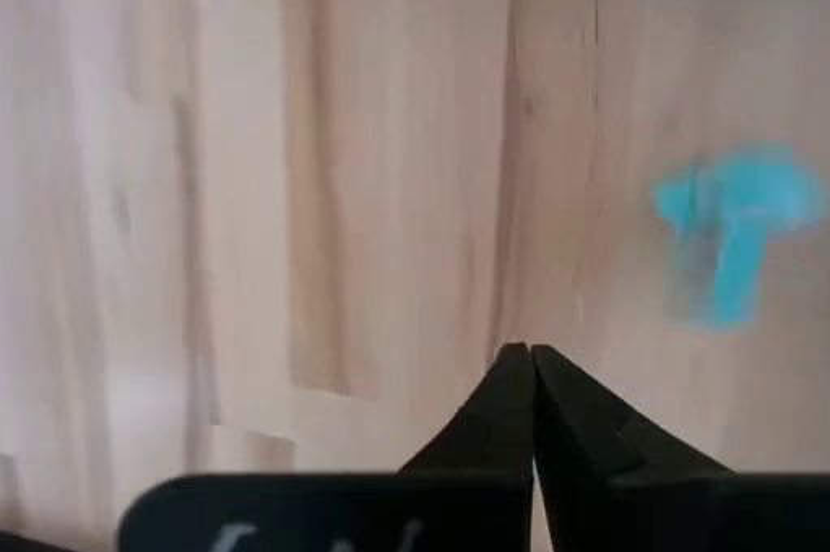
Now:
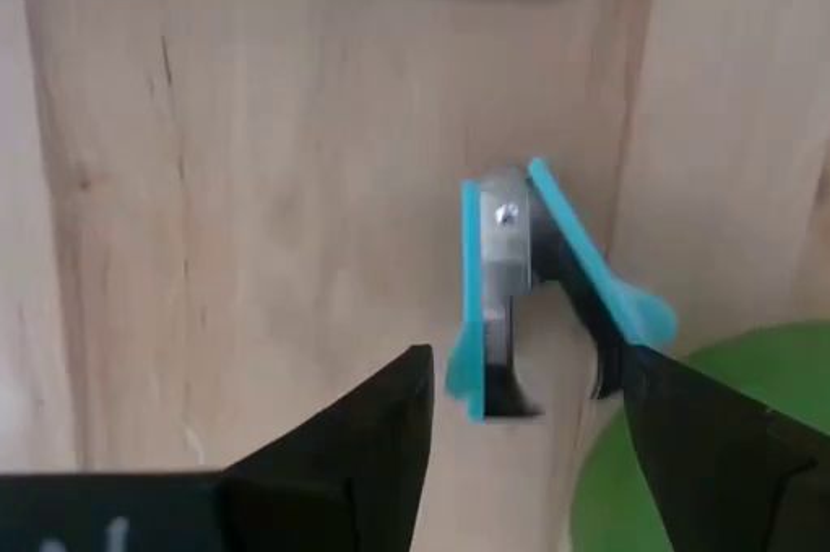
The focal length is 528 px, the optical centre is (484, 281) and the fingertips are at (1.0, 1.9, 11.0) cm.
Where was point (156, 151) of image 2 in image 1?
[581, 86]
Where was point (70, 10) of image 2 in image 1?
out of view
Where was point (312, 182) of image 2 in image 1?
[692, 103]
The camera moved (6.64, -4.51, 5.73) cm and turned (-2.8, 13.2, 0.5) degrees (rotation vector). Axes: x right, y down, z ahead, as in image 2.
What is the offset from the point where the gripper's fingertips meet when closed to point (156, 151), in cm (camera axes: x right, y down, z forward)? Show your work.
Same point in image 1: (581, 86)
Lens distortion: small
Without the rotation = (581, 86) rotated by (2.8, -13.2, -0.5) degrees = (457, 59)
Disparity in x = 457 - 156 = 301 px
Pixels from centre = 457 - 484 = -27 px
Depth = (focal length * move right - pixels from centre * move ahead) / disparity = (528 * 6.64 - (-27) * 5.73) / 301 = (3505.92 - (-154.71)) / 301 = 3660.63 / 301 = 12.2 cm
Right of the camera = (x - centre x) * depth / focal length = (156 - 484) * 12.2 / 528 = -7.6 cm
Down from the camera = (y - centre y) * depth / focal length = (151 - 281) * 12.2 / 528 = -3.0 cm
Offset = (right, down, depth) - fingertips = (-7.6, -3.0, 12.2) - (1.0, 1.9, 11.0) = (-8.6, -4.9, 1.2) cm
Would the fingertips close on that exact spot? no
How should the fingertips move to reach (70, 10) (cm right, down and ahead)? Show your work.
Same point in image 1: out of view, so can't triangulate
Depth: about 11.2 cm
Right of the camera = (x - centre x) * depth / focal length = (70 - 484) * 11.2 / 528 = -8.8 cm
Down from the camera = (y - centre y) * depth / focal length = (10 - 281) * 11.2 / 528 = -5.7 cm
Offset = (right, down, depth) - fingertips = (-8.8, -5.7, 11.2) - (1.0, 1.9, 11.0) = (-9.8, -7.6, 0.2) cm
Would the fingertips close on that exact spot? no
